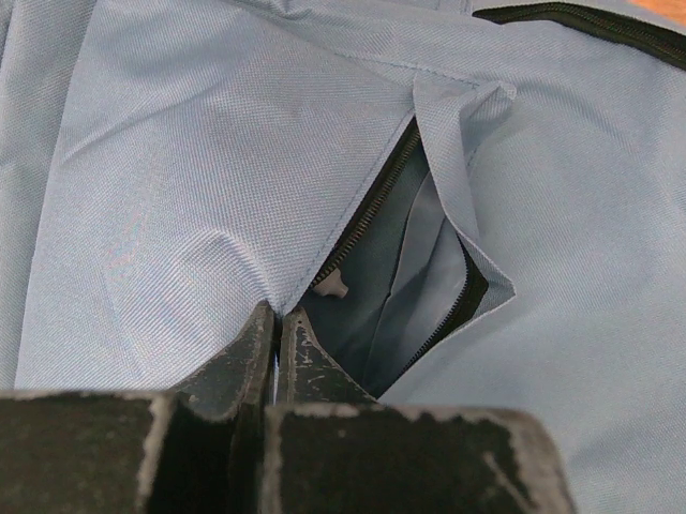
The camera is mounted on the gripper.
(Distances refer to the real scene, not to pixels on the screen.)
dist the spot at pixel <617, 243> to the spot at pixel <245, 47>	0.197m
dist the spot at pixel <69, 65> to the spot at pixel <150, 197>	0.100m
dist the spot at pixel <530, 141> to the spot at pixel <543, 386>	0.123m
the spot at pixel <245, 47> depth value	0.176m
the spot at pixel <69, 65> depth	0.203m
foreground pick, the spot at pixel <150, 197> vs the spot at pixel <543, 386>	the spot at pixel <150, 197>
